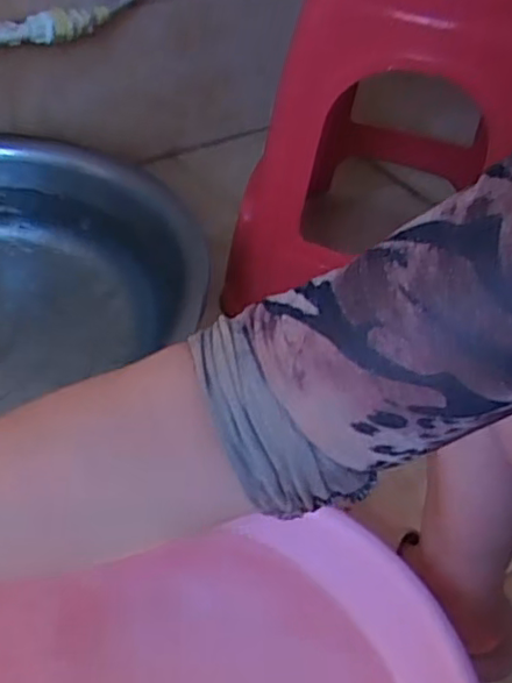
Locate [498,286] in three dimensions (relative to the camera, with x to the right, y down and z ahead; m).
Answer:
(0.079, -0.018, 0.243)

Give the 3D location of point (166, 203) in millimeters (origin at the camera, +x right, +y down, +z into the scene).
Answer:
(-130, -202, 1058)

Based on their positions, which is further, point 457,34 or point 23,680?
point 457,34

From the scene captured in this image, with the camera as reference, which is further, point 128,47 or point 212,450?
point 128,47

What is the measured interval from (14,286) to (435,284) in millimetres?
763

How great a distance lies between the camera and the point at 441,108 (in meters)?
1.22

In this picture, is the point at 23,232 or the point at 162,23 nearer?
the point at 23,232

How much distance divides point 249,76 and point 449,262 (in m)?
1.26

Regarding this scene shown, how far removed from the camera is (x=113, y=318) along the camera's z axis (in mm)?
945

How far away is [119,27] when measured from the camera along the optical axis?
118.2 centimetres

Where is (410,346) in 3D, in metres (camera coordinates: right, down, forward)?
(0.053, 0.001, 0.255)

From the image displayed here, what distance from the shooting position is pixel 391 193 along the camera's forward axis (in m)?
1.35

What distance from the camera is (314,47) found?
777 millimetres

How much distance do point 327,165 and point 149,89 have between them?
0.35m

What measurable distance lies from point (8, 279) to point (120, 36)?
513 millimetres

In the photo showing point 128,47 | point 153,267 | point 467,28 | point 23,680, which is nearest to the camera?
point 23,680

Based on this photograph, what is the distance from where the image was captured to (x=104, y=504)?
28.2 cm

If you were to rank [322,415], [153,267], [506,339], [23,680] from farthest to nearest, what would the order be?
[153,267] → [23,680] → [322,415] → [506,339]

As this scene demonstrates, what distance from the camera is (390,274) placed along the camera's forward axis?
0.26 m

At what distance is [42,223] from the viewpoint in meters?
1.03

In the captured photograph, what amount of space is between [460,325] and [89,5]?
106.6cm

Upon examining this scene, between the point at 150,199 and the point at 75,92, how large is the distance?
0.30 meters

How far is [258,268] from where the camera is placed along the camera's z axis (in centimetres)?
94.1
